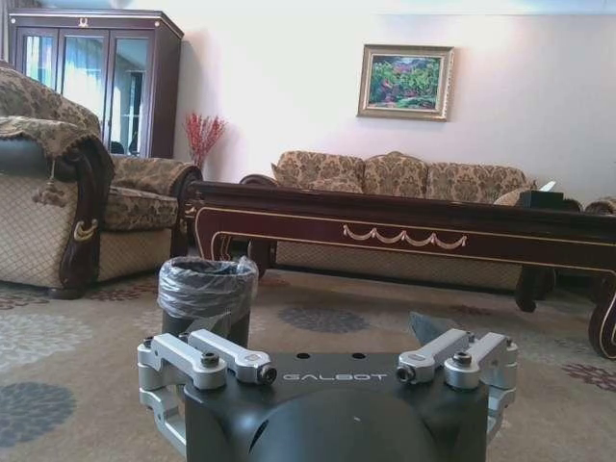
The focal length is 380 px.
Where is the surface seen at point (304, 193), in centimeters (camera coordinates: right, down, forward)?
(0.5, -14.5, 138.2)

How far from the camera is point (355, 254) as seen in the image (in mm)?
2564

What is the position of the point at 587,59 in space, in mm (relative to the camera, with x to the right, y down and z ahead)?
(2395, -1471, 3151)

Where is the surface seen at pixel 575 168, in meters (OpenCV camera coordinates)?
(2.311, -0.551, 3.176)

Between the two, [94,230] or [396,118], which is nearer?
[94,230]

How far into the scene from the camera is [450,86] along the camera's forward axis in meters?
3.329

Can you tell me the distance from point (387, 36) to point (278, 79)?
3.492 feet

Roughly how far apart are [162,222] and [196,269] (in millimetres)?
1033

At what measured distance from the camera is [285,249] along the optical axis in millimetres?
2665

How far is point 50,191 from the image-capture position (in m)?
1.285

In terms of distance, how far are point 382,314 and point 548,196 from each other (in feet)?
2.696

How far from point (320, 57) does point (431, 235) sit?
105.97 inches

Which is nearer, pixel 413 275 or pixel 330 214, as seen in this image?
pixel 330 214

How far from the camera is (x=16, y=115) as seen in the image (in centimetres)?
177.8

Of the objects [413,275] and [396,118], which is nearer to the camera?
[413,275]

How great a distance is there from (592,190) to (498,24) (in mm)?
1639

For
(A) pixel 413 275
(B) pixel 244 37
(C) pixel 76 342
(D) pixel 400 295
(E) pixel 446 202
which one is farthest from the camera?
(B) pixel 244 37

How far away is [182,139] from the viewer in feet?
12.338

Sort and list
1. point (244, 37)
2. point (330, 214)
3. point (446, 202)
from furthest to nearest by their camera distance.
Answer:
point (244, 37) → point (330, 214) → point (446, 202)

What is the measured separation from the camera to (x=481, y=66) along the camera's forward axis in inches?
129.39

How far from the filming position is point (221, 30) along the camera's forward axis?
3.647 metres

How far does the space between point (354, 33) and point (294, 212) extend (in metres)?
2.684

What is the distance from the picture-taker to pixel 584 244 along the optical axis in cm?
132.1
